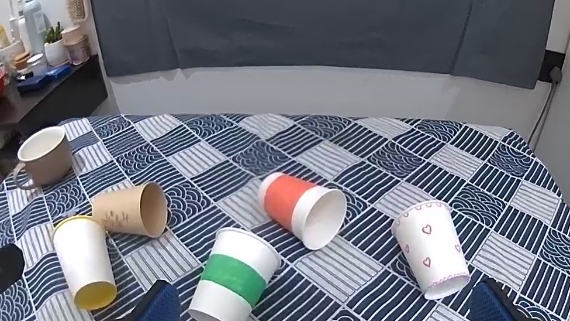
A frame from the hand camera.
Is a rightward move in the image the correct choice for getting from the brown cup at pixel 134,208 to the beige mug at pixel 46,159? No
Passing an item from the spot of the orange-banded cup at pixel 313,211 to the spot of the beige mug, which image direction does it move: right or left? Left
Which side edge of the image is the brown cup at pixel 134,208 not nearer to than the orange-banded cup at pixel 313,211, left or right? Right
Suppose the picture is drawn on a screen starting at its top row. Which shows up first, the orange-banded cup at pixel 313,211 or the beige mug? The beige mug
